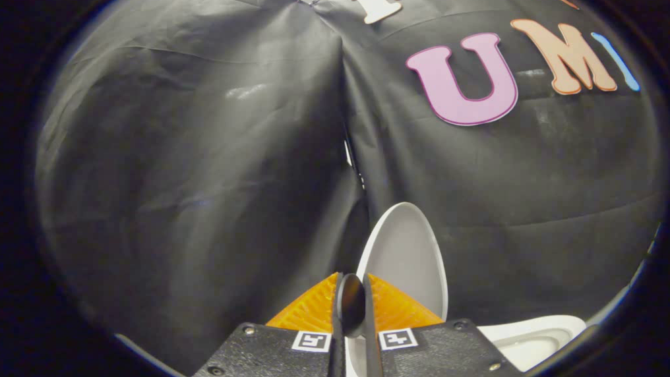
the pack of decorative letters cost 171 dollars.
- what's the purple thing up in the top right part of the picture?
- it's a cut-out letter u.
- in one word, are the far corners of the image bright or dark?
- dark
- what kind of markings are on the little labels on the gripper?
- they have blocky black and white square patterns, like fiducial tags.
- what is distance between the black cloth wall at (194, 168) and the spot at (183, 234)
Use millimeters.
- Approximately 112 millimeters.
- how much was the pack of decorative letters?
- it cost 171 dollars.
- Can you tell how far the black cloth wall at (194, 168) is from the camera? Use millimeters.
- Approximately 269 millimeters.
